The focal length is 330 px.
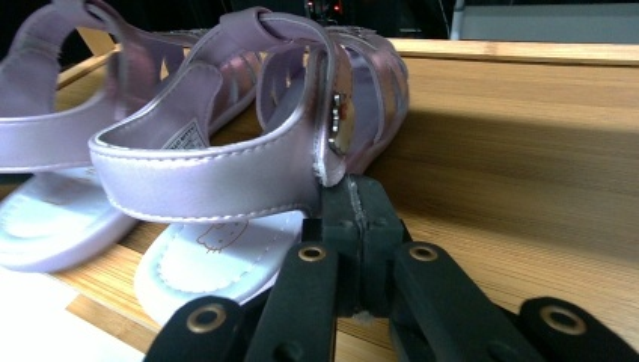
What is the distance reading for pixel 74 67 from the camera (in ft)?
0.959

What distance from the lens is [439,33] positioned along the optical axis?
187.5cm

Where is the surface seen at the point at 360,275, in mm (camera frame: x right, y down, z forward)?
(10, 22, 75)

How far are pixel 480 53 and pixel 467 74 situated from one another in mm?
23

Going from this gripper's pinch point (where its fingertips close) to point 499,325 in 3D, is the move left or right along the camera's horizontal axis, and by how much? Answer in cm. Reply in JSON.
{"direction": "right", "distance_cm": 1.9}

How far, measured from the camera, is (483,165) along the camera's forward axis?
0.140 m

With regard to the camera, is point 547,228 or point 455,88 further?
point 455,88

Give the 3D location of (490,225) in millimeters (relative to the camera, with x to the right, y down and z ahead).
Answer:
(62, 16, 117)

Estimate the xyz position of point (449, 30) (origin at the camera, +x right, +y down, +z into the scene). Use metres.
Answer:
(0.709, -0.811, 1.766)

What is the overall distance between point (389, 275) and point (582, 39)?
5.982 ft

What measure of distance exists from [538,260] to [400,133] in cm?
8.3

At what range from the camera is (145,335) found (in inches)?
11.59

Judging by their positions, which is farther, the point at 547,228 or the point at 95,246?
the point at 95,246

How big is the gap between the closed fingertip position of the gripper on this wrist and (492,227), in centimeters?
5.4

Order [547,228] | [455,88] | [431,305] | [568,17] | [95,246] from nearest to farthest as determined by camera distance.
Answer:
[431,305] → [547,228] → [95,246] → [455,88] → [568,17]

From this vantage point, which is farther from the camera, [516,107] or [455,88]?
[455,88]

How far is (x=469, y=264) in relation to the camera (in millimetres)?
108

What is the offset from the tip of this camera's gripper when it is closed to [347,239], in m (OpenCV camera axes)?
(-0.003, 0.006, -0.040)

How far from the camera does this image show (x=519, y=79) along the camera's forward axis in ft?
0.599

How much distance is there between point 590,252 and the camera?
10.4cm

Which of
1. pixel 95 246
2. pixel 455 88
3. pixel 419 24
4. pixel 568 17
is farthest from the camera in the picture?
pixel 419 24

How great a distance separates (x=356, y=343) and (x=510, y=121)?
132 mm

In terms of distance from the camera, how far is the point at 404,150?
0.154 meters

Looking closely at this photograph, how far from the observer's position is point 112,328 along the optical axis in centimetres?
30.6

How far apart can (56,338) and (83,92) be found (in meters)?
0.238

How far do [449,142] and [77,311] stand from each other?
37.6cm

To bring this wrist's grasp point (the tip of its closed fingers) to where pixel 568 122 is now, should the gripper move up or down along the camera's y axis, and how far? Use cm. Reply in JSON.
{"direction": "up", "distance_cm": 3.3}
